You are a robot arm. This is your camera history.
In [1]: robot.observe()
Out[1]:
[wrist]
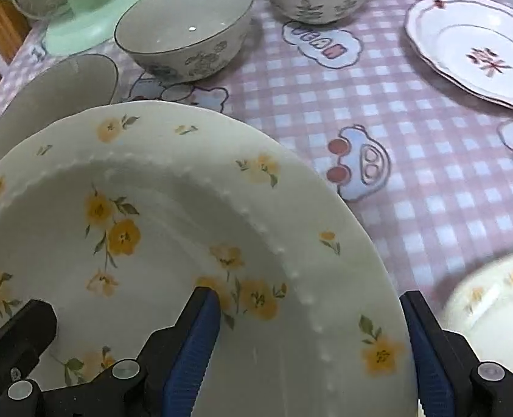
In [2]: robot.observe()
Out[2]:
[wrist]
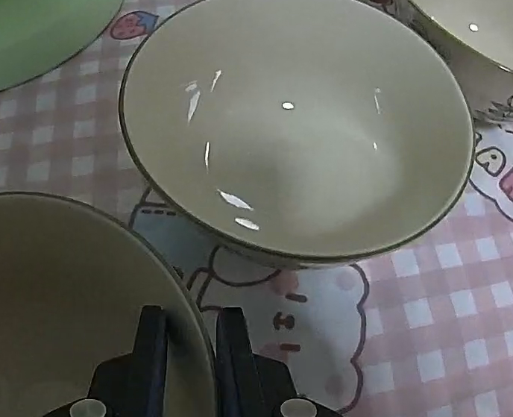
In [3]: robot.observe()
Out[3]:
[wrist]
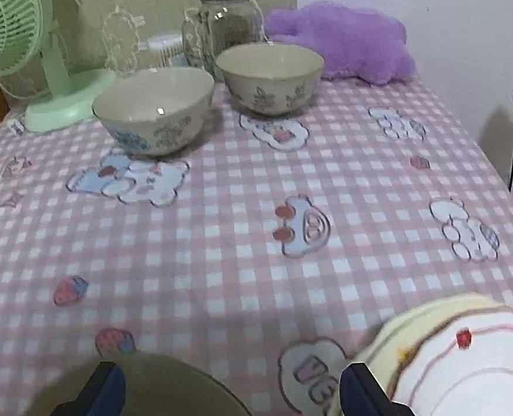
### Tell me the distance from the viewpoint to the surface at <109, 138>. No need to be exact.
41 cm

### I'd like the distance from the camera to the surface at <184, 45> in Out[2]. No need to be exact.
17 cm

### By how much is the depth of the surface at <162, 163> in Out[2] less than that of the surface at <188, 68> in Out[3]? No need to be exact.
23 cm

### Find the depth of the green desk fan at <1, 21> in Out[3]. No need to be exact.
29 cm

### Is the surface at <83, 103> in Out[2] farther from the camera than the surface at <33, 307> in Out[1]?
Yes

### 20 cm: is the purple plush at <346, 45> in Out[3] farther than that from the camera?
Yes

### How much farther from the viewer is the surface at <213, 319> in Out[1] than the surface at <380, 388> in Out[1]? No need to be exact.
3 cm

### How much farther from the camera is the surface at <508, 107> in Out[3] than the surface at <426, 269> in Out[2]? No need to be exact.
42 cm

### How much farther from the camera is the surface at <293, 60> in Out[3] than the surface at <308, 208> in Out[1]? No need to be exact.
32 cm

